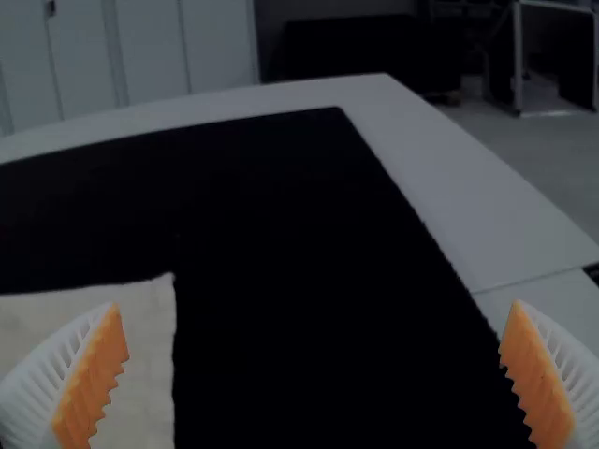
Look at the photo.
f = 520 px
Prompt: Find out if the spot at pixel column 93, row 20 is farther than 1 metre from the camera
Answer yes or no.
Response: yes

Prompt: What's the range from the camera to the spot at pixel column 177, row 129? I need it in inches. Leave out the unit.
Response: 33.1

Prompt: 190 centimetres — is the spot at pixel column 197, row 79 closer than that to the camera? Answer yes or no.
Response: no

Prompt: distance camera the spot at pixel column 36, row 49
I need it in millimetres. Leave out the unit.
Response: 2952

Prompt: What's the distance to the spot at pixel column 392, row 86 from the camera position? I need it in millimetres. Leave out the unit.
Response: 1054

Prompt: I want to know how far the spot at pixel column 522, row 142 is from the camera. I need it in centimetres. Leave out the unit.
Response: 286.0

